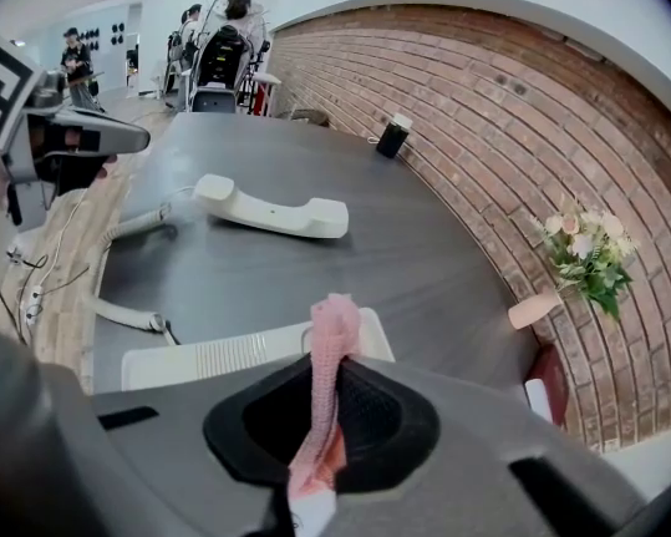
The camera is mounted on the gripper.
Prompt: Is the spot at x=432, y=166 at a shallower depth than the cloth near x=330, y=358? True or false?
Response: False

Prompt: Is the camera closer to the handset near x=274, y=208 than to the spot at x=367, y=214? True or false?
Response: True

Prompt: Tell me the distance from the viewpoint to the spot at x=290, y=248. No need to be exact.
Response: Approx. 24 cm

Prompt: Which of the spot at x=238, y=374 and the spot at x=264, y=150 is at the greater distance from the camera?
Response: The spot at x=264, y=150

